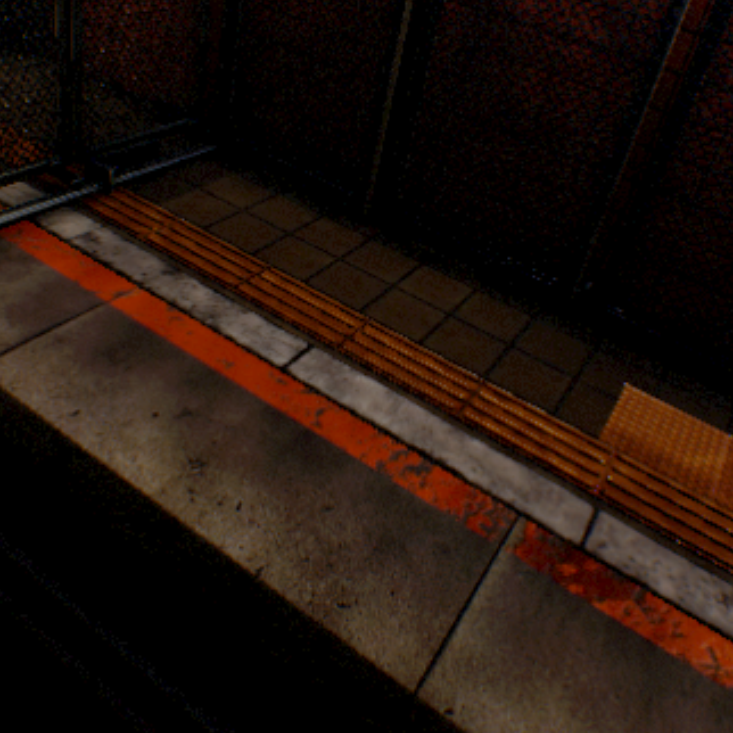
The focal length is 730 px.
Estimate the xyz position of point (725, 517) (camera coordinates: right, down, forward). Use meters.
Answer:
(1.42, 0.58, 3.01)

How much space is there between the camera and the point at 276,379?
3167 mm

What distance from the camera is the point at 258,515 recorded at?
2.63m

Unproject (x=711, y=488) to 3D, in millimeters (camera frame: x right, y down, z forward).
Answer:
(1430, 485, 3128)

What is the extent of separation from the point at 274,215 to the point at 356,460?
74.0 inches

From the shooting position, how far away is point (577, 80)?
11.3 ft

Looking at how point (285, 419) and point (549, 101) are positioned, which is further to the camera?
point (549, 101)

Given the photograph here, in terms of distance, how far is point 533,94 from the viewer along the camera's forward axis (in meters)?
3.61

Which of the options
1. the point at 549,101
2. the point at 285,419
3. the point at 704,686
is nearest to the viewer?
the point at 704,686

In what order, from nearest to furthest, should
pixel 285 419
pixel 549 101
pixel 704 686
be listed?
pixel 704 686 < pixel 285 419 < pixel 549 101

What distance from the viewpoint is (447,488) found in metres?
2.88

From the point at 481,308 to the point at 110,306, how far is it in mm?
1854

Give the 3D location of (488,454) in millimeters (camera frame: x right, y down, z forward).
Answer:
(493, 337, 3043)

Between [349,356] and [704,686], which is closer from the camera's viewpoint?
[704,686]

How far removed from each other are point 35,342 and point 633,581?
8.20ft

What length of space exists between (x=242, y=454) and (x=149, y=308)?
0.97m

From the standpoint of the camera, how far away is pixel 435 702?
7.44 feet

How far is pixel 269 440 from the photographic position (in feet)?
9.51

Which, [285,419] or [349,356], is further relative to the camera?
[349,356]

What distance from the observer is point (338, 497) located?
9.03 feet

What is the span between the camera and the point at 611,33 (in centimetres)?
303

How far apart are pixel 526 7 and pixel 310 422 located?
2.11m

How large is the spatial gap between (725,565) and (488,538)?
896mm
